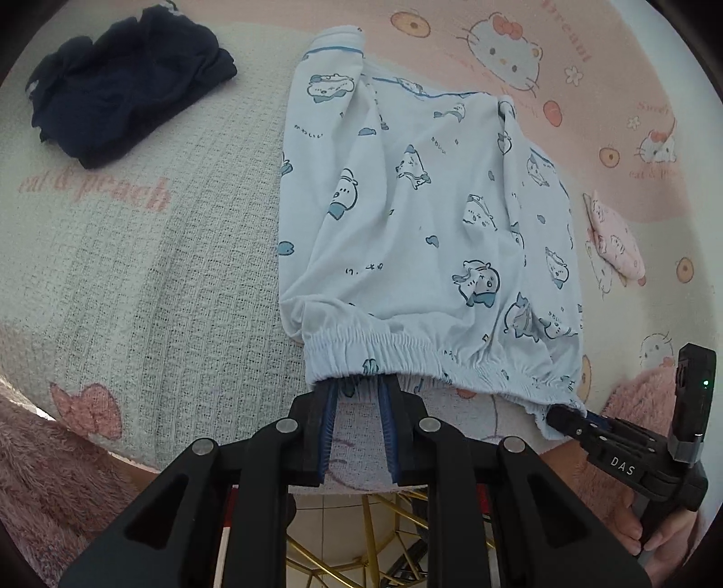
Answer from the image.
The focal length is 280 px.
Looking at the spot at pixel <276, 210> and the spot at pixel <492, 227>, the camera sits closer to the spot at pixel <276, 210>.
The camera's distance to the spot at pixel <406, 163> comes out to 176 mm.
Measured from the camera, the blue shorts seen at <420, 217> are 175 mm away.
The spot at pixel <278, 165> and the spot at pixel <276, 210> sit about 35 mm from each other.
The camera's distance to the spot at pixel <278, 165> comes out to 156 mm.
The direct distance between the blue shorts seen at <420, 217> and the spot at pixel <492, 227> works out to 66 mm.
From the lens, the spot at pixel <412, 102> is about 220 mm away.
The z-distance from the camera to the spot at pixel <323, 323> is 123 mm.
